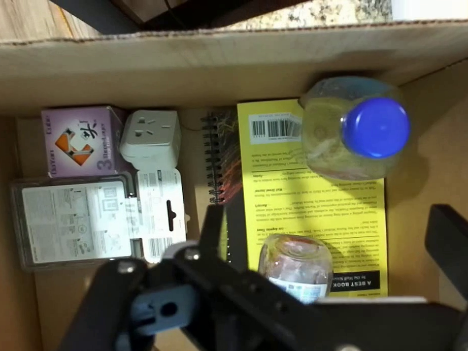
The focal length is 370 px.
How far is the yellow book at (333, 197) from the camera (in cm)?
36.5
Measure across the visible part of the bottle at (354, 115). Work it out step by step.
True size ~ 6.1 cm
Opposite edges: (354, 76), (354, 180)
Apparent size = 180 - 76 = 104 px
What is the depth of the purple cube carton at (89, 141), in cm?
31.6
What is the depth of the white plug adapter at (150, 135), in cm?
35.7
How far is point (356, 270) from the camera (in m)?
0.38
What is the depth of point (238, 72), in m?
0.22
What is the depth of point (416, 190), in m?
0.29
